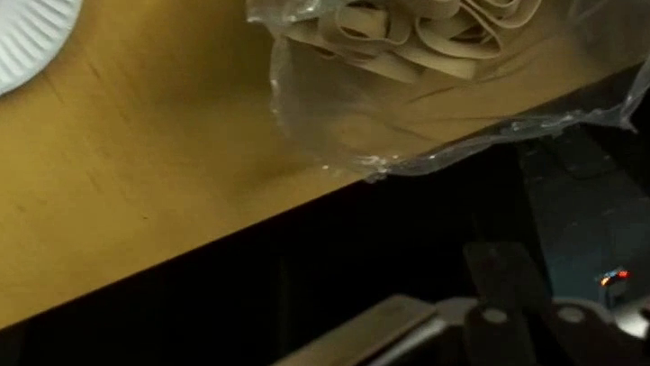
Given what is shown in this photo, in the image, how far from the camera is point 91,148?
1.607 ft

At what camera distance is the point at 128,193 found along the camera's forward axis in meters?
0.51

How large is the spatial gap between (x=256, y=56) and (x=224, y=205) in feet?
0.41

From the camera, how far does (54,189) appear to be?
0.50 meters

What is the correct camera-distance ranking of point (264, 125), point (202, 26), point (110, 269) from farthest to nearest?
1. point (110, 269)
2. point (264, 125)
3. point (202, 26)

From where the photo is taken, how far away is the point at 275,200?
0.53m

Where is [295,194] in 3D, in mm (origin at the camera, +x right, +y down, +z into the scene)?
(-23, 9, 533)

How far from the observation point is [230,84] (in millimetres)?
477

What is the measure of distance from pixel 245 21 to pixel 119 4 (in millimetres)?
78

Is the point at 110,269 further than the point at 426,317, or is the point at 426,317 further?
the point at 110,269

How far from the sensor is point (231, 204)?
530 millimetres

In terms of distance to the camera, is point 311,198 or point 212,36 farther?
point 311,198

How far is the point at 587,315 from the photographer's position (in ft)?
0.39

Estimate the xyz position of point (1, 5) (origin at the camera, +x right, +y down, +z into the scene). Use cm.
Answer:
(-19.7, -10.8, 43.2)

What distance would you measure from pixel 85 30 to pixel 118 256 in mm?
184

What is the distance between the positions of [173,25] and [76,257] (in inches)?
8.16

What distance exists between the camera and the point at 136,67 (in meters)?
0.46

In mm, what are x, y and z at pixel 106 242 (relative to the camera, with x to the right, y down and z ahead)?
(-170, 48, 534)

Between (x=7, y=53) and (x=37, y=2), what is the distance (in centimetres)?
3.9

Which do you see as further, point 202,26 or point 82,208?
point 82,208

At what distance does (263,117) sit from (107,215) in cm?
14.4

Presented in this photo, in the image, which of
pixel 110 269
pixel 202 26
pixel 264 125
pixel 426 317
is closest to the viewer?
pixel 426 317

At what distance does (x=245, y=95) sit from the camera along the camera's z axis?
0.48m
